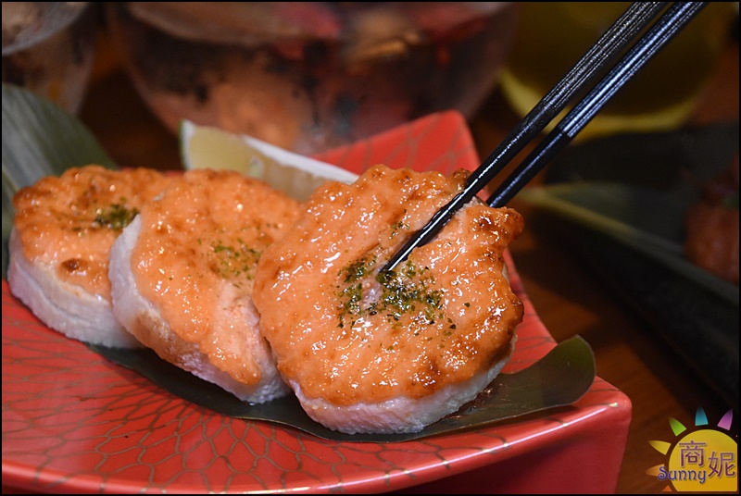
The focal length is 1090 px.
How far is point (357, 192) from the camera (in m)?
0.214
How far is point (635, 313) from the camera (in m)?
0.268
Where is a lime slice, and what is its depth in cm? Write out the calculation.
Location: (257, 159)
Edge pixels: (181, 139), (351, 181)
Apparent size = √((351 − 181)² + (181 − 139)²) = 175 px
Physical size ≈ 4.4 cm
Distance from the camera = focal length × physical size / apparent size = 1090 × 4.4 / 175 = 27.4 cm
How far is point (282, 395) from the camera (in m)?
0.218
